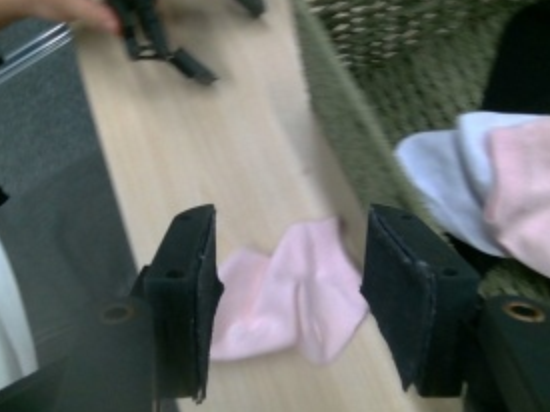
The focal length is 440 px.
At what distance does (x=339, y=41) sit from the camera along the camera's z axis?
11.44 inches

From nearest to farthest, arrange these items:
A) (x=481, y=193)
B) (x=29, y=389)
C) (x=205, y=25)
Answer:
(x=29, y=389), (x=481, y=193), (x=205, y=25)

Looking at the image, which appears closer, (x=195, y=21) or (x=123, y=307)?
(x=123, y=307)

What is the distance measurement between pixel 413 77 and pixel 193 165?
18.3 centimetres

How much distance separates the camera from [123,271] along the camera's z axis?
0.460m

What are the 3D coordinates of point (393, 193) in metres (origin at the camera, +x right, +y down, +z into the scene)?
(0.056, -0.006, 0.212)

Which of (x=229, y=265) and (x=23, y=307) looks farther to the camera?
(x=23, y=307)

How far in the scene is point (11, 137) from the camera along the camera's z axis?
1302mm

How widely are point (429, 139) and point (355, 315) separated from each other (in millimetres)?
126

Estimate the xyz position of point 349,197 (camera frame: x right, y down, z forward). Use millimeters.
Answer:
(54, -6, 320)

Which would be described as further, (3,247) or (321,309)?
(3,247)

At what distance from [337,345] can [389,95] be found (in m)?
0.186

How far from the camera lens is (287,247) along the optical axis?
1.039 ft

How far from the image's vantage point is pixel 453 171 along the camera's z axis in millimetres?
280

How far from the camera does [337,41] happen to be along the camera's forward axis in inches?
11.42

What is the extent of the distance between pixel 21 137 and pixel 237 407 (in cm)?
130.2

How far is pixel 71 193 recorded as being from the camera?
1.509 feet

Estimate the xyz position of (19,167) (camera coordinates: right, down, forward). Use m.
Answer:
(-0.765, -0.117, 1.260)

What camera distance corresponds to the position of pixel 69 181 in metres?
0.469

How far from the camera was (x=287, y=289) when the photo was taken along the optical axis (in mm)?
308

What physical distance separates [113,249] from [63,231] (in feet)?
0.178

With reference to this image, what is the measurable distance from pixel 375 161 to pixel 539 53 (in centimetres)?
17.5

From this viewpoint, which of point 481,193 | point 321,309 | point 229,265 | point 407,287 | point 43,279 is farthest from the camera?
point 43,279
